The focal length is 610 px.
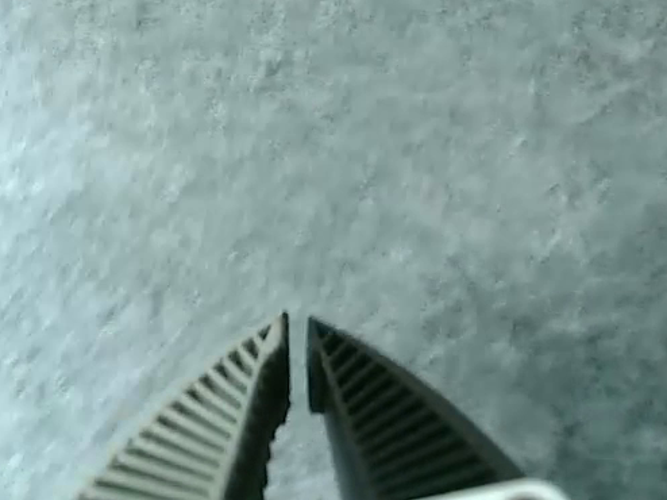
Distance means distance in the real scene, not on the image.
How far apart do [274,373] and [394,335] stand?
0.230 ft

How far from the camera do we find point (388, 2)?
0.716 feet

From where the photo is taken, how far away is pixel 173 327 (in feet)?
0.64

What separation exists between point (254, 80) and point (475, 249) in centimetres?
10.2

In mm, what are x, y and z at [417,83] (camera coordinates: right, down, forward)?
(29, -57, 206)

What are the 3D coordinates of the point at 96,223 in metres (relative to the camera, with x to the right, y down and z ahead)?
(-0.083, -0.009, 0.216)

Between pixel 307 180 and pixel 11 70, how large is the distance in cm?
14.0

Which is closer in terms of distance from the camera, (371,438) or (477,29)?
(371,438)

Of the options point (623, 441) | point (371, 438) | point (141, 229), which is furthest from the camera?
point (141, 229)

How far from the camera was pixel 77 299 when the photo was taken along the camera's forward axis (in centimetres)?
20.7

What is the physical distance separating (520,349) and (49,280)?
0.513 feet

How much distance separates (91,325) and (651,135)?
18.6cm

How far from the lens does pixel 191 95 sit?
0.740ft

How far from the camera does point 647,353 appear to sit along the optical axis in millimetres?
163

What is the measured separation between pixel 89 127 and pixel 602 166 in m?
0.18

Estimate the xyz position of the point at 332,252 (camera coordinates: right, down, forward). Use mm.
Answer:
(0, 1, 195)

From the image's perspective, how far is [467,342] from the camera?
6.92 inches

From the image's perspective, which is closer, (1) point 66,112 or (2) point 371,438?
(2) point 371,438

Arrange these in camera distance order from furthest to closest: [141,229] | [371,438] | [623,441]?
[141,229]
[623,441]
[371,438]

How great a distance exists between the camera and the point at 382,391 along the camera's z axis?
0.11 meters

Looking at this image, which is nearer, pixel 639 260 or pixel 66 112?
pixel 639 260

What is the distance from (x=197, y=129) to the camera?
22.1cm

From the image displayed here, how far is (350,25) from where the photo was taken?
8.64 inches
